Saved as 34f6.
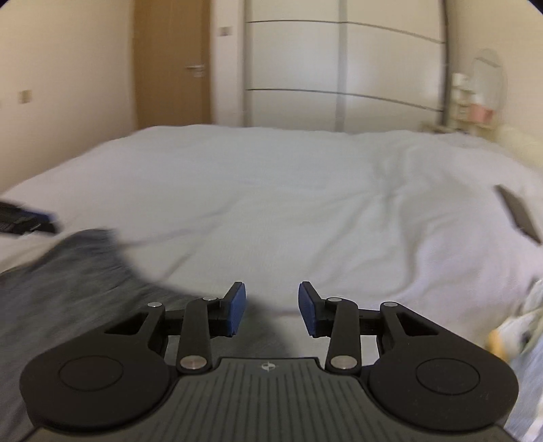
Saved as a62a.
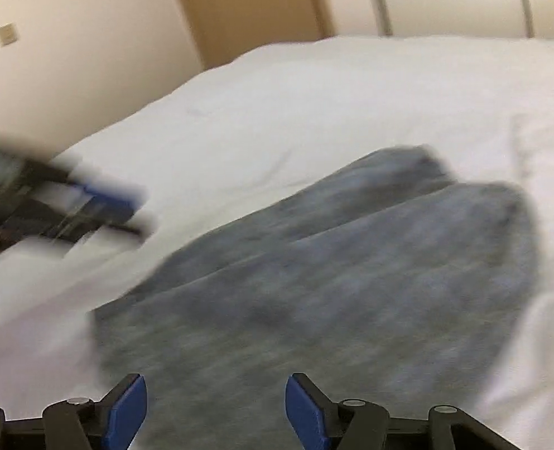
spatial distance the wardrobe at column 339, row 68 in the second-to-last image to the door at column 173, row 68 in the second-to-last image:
4.7 feet.
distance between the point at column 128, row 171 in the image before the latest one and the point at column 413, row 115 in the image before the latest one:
6.8 feet.
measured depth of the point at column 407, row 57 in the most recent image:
2.8 feet.
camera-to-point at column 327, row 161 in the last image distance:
1.6 feet.
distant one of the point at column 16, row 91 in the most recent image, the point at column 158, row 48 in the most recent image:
The point at column 158, row 48 in the most recent image.
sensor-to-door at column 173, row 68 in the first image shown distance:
5.8 feet.
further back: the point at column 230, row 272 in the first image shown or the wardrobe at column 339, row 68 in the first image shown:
The wardrobe at column 339, row 68 in the first image shown.
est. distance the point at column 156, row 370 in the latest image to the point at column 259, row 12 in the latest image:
7.7 feet.
